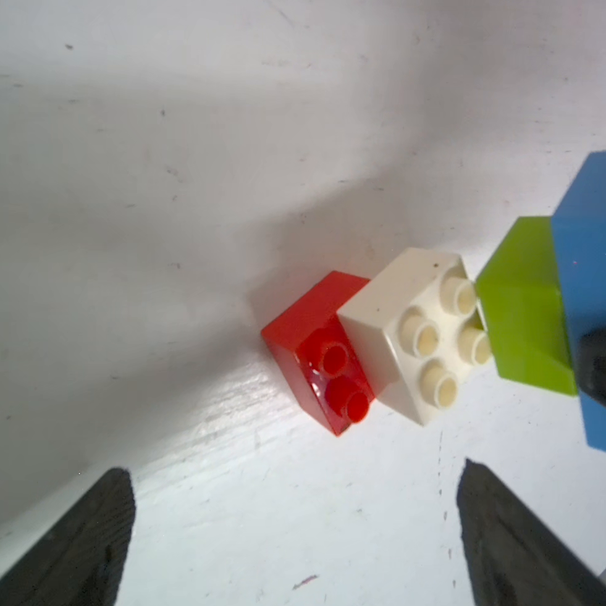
How far does the arm still need to advance before the fingertips are even with the lego at [307, 341]?
25 millimeters
left or right for the white square plastic brick
A: left B: right
B
How much more must the gripper move forward for its fingers to be level with the white square plastic brick?
20 millimeters
How far do the fingertips need to slide left or right to match up with the lego at [307, 341]?
Right: 2 millimeters
